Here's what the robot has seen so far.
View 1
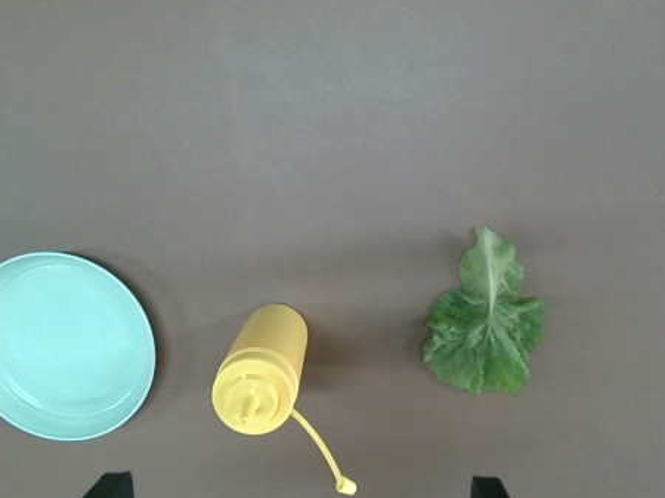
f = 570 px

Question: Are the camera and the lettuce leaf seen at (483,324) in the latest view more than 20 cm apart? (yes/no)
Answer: Yes.

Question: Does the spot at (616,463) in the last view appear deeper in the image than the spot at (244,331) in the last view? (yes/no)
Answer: Yes.

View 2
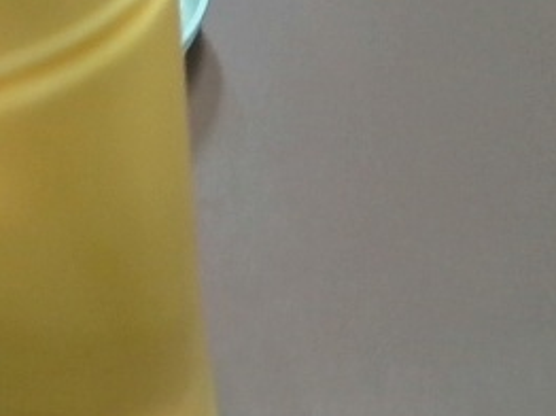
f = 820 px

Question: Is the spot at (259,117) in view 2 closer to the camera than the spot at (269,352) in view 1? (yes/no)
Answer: Yes.

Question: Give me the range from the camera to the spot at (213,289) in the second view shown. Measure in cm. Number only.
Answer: 25.0

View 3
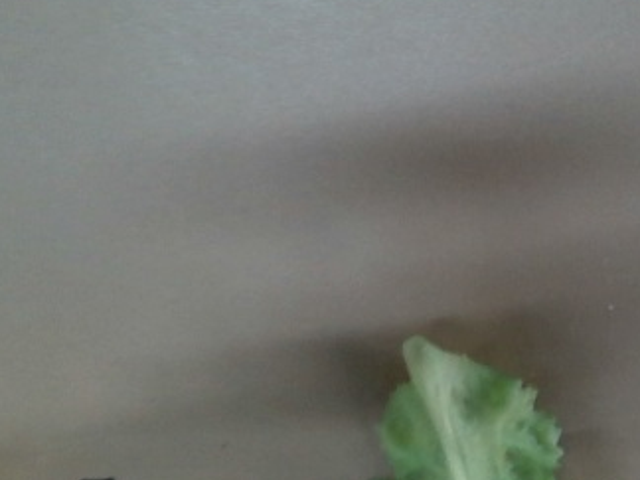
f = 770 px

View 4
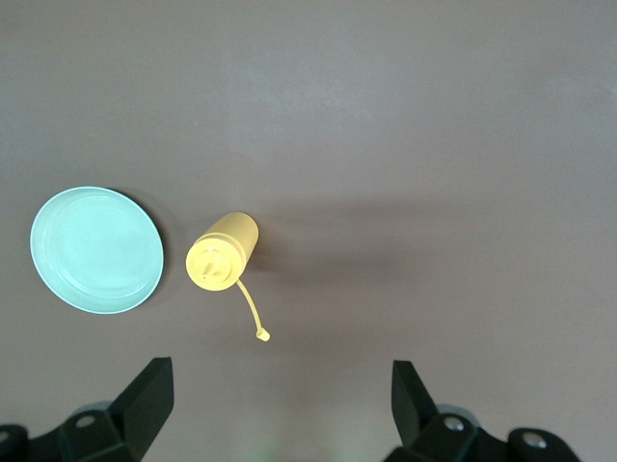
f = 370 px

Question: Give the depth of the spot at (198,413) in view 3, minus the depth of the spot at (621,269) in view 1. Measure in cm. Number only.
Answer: -27.3

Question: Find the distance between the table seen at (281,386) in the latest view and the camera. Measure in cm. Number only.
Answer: 63.2

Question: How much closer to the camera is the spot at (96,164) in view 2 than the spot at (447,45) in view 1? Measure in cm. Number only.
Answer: 43.3

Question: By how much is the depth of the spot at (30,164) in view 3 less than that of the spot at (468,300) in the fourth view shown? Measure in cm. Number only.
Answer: 32.2

